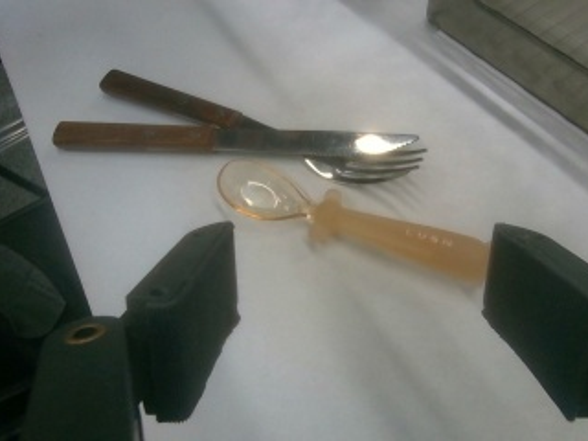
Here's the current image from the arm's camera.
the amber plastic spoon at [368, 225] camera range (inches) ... 7.0
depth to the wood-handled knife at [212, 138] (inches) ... 8.6
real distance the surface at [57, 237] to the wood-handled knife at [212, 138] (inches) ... 8.5
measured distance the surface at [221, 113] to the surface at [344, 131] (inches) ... 2.8
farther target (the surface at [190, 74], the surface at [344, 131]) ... surface at [190, 74]
